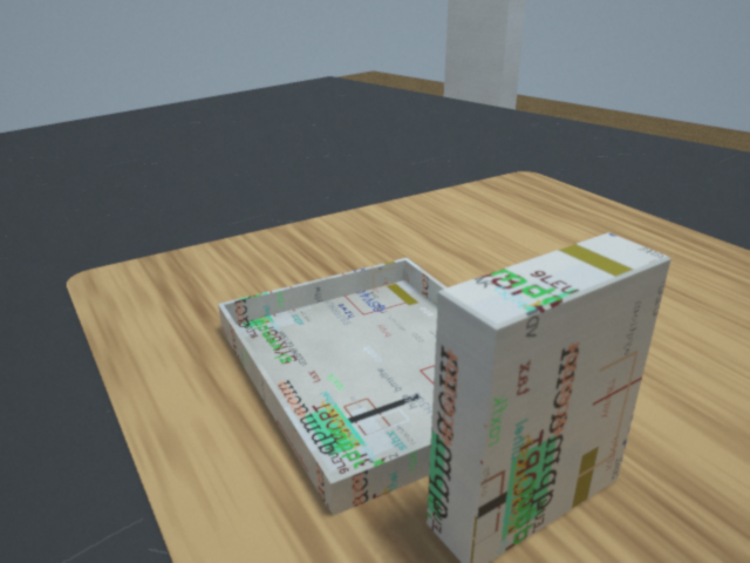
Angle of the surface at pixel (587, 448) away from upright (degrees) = 0
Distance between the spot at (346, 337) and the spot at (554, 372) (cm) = 13.7
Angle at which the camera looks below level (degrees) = 28
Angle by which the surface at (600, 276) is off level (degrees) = 2
